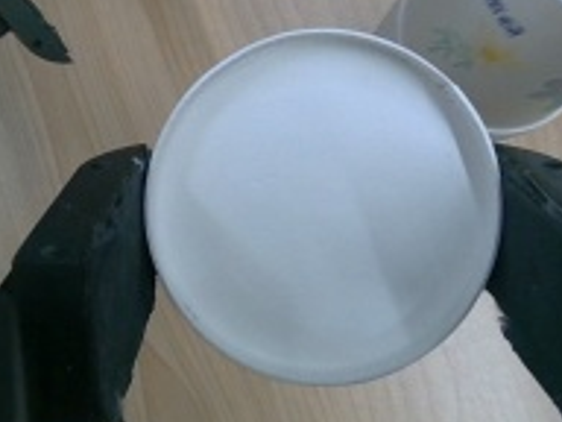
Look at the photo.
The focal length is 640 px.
[request] depth from camera for the single white paper cup at (320, 203)
Reply in plain English.
[reply] The distance between the lens and the single white paper cup at (320, 203) is 0.094 metres.
[request] Less than 0.08 metres from the camera: is that where the spot at (446, 24) is?
[reply] no
[request] Judging by depth only, is the spot at (425, 230) nearer to the viewer than the spot at (27, 19)?
[reply] yes
[request] Would the spot at (98, 48) be more than 0.5 metres from the camera in this shot?
[reply] no
[request] Give me the range from the camera to the spot at (352, 98). Reply in plain English.
[reply] The camera depth at the spot at (352, 98) is 0.094 metres.
